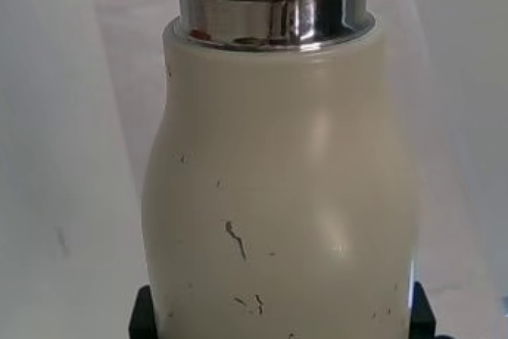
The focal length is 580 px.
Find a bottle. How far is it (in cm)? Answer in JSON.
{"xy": [280, 199], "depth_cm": 12.0}
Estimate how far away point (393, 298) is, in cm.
14.0
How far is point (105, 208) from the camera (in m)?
0.461
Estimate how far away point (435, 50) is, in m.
0.670
